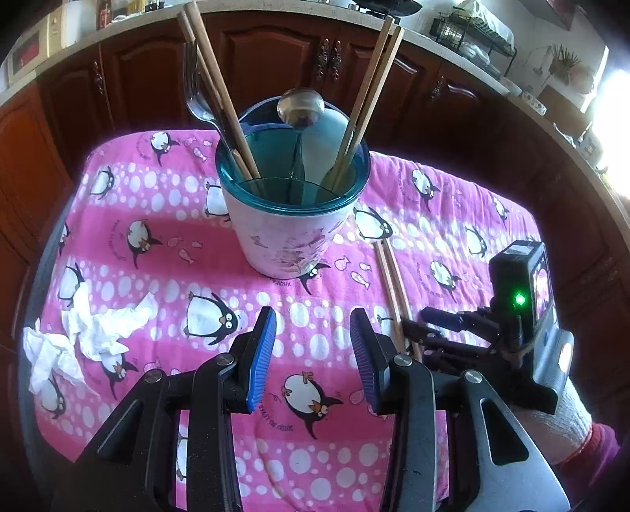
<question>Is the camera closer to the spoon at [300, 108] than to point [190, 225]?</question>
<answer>Yes</answer>
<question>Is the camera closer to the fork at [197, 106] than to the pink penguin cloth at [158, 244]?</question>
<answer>Yes</answer>
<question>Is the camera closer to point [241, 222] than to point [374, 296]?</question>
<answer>Yes</answer>
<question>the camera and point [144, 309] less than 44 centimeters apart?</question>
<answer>Yes</answer>
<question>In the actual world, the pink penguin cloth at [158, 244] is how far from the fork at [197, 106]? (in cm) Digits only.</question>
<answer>16.5</answer>
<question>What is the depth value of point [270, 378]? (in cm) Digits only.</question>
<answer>19.0</answer>
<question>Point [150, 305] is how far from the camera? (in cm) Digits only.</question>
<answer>19.7</answer>
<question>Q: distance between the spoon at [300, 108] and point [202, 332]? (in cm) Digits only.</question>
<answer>21.9</answer>
